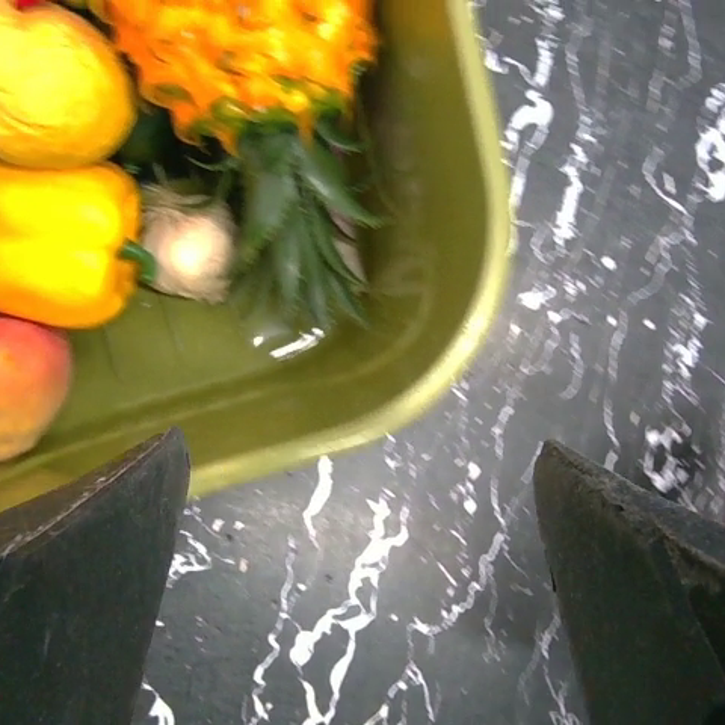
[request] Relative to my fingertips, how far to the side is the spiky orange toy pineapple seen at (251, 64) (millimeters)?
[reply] Left: 37 mm
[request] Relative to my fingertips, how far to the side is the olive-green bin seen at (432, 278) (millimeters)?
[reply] Right: 26 mm
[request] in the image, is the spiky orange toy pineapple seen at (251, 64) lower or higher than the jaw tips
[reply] Higher
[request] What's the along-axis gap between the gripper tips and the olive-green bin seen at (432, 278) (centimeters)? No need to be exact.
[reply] Approximately 10 cm
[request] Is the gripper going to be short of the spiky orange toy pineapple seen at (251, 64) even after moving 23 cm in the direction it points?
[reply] Nope
